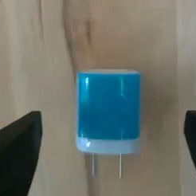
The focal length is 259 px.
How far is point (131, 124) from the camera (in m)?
0.105
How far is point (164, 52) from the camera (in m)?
0.128
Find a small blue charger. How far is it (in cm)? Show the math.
Location: (108, 111)
Opposite edges: (76, 123), (140, 123)
Apparent span = 140 - 76 = 64 px
Real span ≈ 2.6 cm
Distance from the camera = focal length · real span / apparent span = 259 · 2.6 / 64 = 10.5 cm
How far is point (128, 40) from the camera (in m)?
0.129
